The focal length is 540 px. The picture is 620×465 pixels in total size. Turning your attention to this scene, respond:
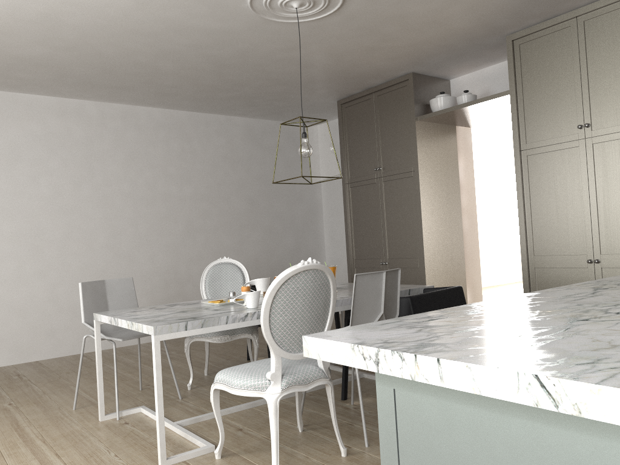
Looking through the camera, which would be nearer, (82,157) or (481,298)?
(82,157)

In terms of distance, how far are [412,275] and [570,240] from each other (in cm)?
151

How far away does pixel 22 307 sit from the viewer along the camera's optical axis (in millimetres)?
4684

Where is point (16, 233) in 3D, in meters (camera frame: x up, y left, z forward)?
(-0.01, 2.56, 4.68)

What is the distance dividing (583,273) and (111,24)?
3.58m

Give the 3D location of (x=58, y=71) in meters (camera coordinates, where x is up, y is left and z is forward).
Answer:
(1.28, 2.00, 4.28)

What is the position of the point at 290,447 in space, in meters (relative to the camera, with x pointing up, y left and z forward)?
(-0.94, 0.09, 2.35)

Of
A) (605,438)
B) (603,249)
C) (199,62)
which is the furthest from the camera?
(199,62)

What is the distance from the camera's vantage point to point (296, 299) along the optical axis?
2075 mm

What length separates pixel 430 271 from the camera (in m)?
4.84

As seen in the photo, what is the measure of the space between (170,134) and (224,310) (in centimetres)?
344

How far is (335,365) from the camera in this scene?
3.86 m

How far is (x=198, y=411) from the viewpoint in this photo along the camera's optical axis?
2.96m

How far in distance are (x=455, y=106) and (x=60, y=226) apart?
12.0ft

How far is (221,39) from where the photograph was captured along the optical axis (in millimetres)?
3814

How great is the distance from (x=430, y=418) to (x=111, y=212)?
4857 mm

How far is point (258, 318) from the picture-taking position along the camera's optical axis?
8.31ft

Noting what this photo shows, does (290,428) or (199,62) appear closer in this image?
(290,428)

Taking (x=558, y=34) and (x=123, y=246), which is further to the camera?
(x=123, y=246)

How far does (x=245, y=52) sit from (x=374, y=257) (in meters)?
2.34

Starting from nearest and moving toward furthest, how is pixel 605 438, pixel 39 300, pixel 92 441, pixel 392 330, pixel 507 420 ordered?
1. pixel 605 438
2. pixel 507 420
3. pixel 392 330
4. pixel 92 441
5. pixel 39 300

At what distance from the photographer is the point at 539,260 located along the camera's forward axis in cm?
397

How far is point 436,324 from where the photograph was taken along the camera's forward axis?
3.23 ft
